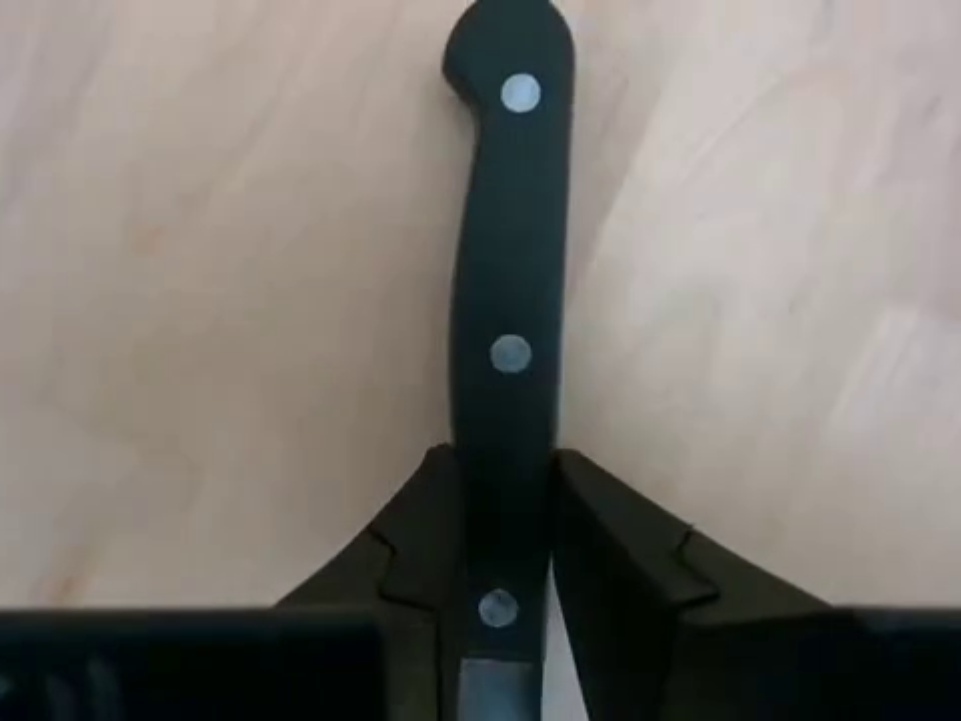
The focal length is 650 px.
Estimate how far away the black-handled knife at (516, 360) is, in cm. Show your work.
True size ≈ 1.4 cm
Endpoints: (449, 360), (559, 360)
Size in pixels = 559 − 449 = 110 px
Distance = focal length × true size ÷ size in pixels = 650 × 1.4 ÷ 110 = 8.3 cm
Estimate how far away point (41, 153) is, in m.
0.082
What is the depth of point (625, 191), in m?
0.085
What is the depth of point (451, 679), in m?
0.070
